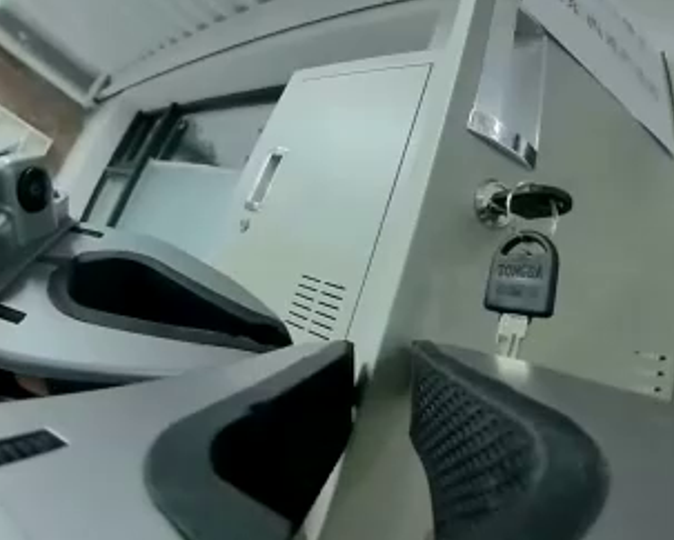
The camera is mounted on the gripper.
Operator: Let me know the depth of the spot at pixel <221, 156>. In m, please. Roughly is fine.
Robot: Somewhere near 2.07 m.
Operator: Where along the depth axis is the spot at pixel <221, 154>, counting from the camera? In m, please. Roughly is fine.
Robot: About 2.08 m.
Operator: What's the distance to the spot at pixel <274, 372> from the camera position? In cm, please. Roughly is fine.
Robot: Approximately 9 cm.
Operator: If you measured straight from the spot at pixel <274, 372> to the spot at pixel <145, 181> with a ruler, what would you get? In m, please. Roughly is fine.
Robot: The distance is about 3.11 m.
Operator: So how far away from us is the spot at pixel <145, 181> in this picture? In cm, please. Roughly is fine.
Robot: Around 265 cm.
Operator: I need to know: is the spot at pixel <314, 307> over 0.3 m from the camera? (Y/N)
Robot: Y.
